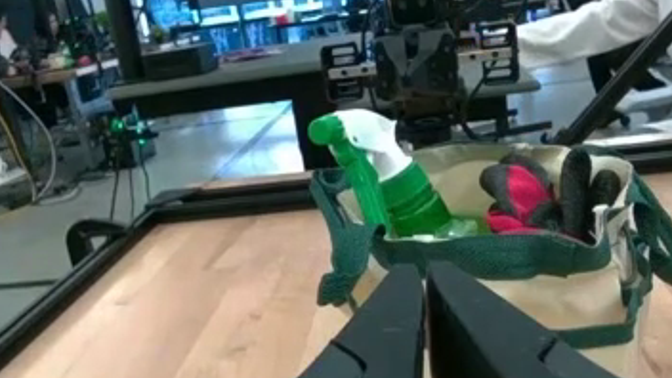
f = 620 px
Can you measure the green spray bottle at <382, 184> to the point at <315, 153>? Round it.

I get 80 cm.

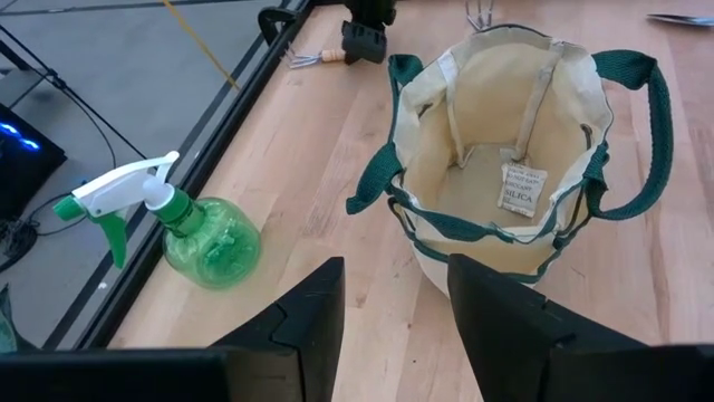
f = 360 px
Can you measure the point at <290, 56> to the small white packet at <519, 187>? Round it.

I get 44 cm.

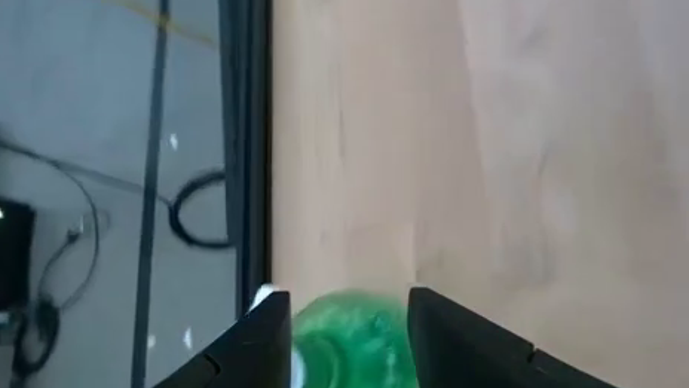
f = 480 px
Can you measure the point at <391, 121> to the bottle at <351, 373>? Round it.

I get 18 cm.

